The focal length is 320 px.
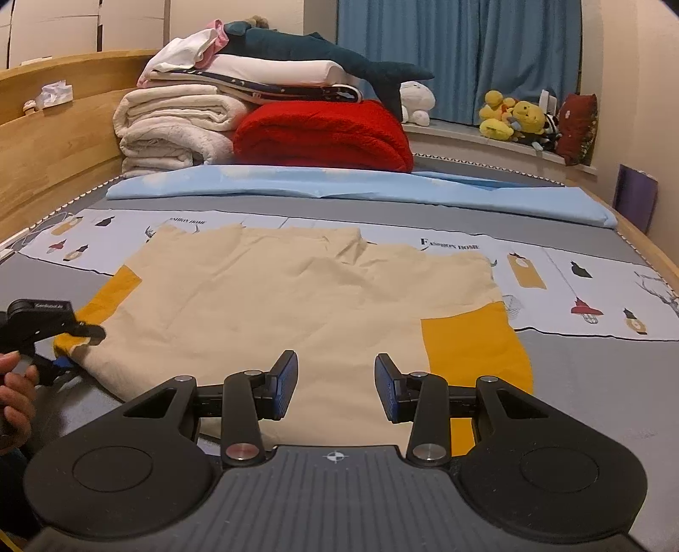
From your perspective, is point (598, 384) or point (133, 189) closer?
point (598, 384)

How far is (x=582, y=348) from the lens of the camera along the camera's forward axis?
14.17 inches

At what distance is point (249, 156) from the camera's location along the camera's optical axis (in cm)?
95.2

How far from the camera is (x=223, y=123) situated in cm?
94.2

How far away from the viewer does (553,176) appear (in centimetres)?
117.0

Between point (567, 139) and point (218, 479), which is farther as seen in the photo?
point (567, 139)

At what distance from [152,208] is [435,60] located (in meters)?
1.820

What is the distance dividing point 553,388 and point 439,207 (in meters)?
0.594

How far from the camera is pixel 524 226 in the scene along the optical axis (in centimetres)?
72.9

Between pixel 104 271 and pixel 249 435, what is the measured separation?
25.02 inches

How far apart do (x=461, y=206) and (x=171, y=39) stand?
1764 mm

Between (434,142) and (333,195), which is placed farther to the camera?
(434,142)

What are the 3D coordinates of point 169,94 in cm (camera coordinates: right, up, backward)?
(-62.3, 71.6, -91.0)

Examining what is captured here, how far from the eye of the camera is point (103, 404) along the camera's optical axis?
0.277 m

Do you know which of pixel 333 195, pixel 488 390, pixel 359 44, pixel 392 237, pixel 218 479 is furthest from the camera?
pixel 359 44

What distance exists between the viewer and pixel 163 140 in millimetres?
959

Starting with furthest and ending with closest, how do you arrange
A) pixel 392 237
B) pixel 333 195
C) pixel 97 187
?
pixel 97 187
pixel 333 195
pixel 392 237

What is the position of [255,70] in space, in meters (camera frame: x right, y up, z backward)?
(-0.284, 0.753, -0.898)

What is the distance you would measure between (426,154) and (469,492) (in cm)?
146.0

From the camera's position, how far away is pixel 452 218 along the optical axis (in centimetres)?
74.1

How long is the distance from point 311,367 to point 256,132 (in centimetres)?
83.0

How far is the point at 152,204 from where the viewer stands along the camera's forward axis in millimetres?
832

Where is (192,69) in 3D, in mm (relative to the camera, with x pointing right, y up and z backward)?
(-537, 809, -889)
